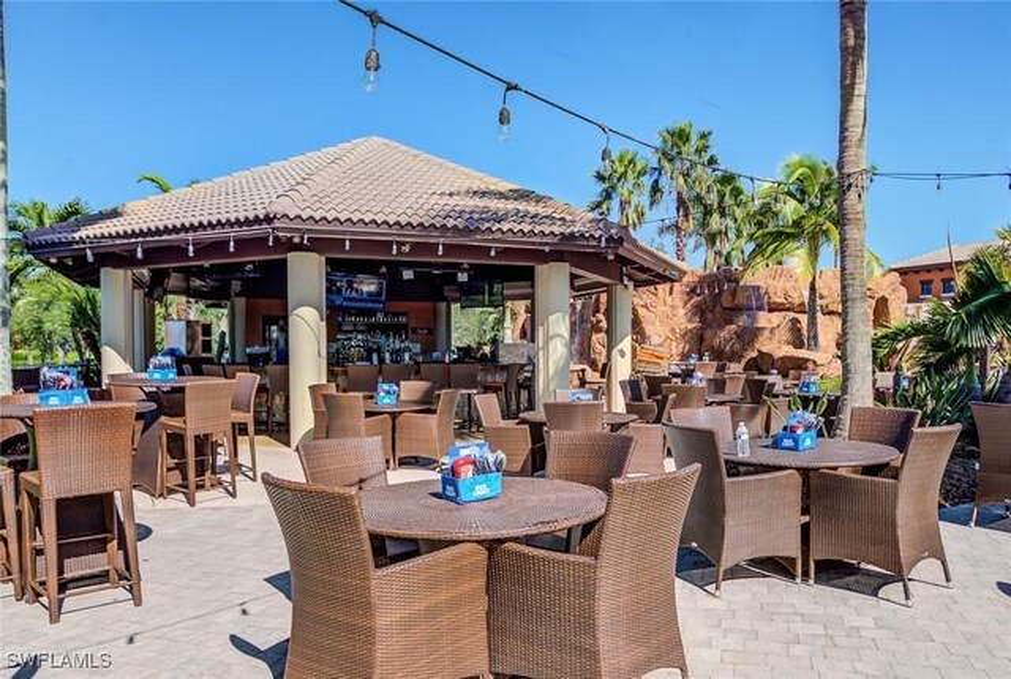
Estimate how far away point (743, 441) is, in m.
4.262
